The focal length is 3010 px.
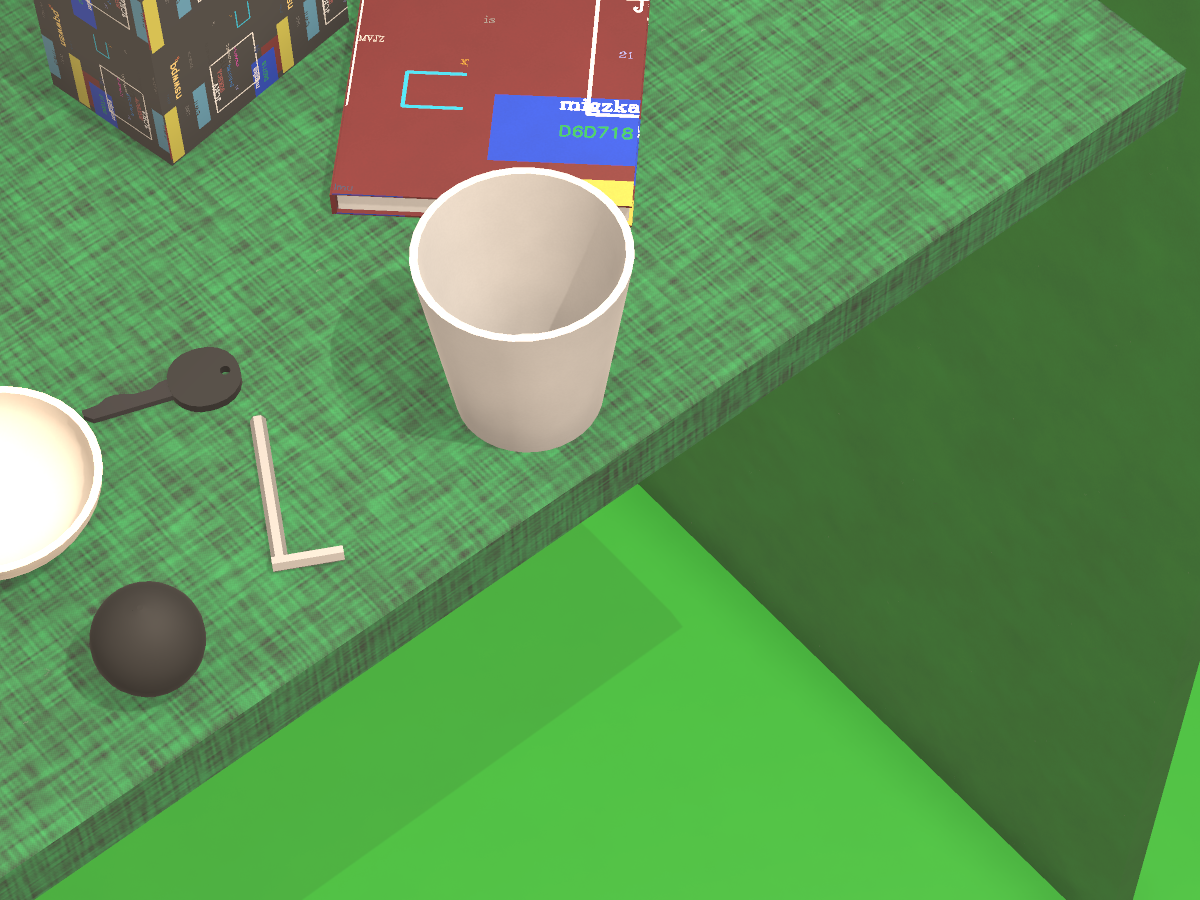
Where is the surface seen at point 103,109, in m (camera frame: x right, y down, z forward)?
(-0.197, -0.135, 1.197)

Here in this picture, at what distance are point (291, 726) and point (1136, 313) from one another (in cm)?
76.8

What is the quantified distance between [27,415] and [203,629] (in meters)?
0.123

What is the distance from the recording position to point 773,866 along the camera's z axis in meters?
1.996

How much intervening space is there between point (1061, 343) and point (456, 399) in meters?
0.584

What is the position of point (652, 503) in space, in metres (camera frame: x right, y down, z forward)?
(0.038, 0.039, 2.168)

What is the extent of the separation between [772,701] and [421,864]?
26.8 centimetres

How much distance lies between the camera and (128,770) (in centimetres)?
102.9

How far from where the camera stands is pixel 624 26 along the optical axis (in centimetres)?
121.2

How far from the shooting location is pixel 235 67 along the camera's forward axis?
1.185 meters

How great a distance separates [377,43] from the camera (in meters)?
1.208

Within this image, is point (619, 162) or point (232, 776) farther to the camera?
point (232, 776)

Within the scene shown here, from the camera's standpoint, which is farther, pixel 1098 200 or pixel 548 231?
pixel 1098 200

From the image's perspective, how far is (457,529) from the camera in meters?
1.085

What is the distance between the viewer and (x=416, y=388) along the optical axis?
112.2cm

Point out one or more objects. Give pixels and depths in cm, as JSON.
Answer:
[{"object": "hex key", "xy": [274, 510], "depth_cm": 108.5}]

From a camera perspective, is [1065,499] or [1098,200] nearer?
[1098,200]

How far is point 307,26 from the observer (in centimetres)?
121.0
